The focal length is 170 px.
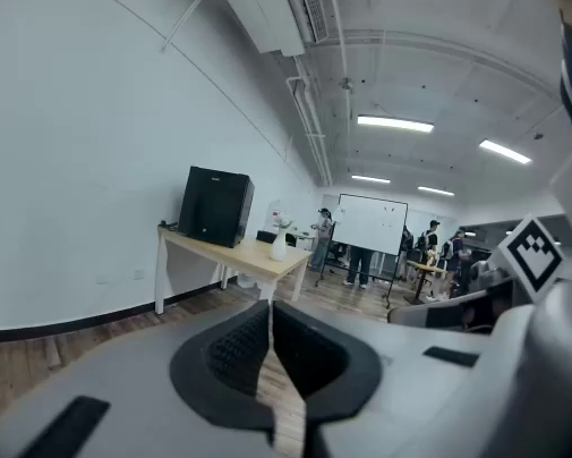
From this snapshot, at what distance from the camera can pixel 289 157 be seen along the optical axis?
2.533 meters

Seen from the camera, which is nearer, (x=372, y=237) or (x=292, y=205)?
(x=372, y=237)

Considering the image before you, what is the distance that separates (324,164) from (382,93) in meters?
1.887

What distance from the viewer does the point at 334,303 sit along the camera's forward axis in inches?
86.78

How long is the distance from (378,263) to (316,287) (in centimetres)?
208.9

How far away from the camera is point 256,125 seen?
1589mm

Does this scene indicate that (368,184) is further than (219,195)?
Yes

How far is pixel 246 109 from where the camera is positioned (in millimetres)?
1384

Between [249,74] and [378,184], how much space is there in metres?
4.408

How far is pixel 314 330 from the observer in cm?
7.7

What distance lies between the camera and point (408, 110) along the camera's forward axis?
2169mm

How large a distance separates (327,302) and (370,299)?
88.8 centimetres

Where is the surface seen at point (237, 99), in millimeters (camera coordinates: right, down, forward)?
(-415, -1158, 1237)

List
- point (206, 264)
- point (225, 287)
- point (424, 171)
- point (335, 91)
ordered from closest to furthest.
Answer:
1. point (206, 264)
2. point (225, 287)
3. point (335, 91)
4. point (424, 171)

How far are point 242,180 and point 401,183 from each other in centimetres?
502.8

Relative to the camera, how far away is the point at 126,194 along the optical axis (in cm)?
66.2

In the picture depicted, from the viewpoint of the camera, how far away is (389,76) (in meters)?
1.709

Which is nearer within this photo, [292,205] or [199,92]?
[199,92]

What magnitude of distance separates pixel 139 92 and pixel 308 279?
3.048 m

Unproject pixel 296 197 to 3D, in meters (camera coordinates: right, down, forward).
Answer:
(0.199, -0.596, 3.229)

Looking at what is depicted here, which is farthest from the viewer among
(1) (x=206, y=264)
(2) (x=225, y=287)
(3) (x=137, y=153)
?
(2) (x=225, y=287)

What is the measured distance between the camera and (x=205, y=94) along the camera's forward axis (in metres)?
0.932

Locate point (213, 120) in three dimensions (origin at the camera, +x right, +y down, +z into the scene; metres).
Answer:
(-0.547, -0.835, 1.091)
